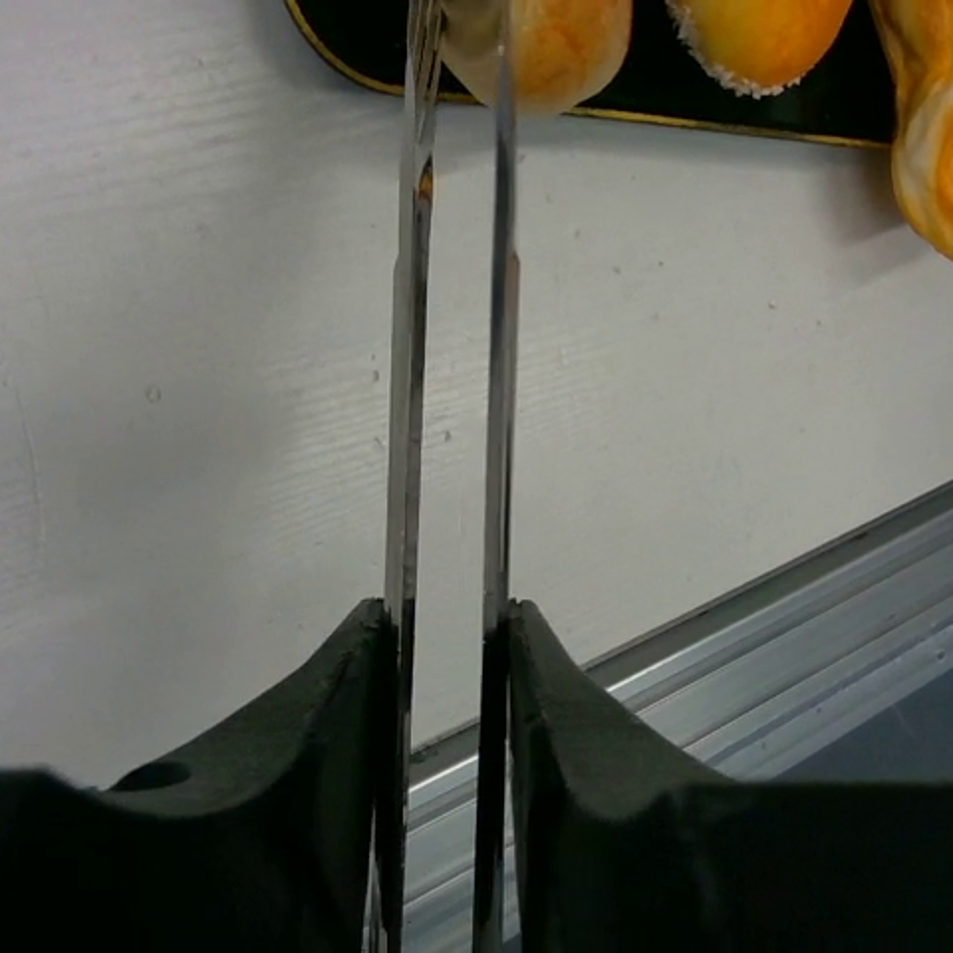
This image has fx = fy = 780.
the depth move for the black tray at 840,104 to reach the roll at 572,44, relative to the camera, is closer
The sideways direction that takes the gripper away from the black tray at 840,104 is left.
Left/right direction to push the roll at 572,44 to the black tray at 840,104: right.
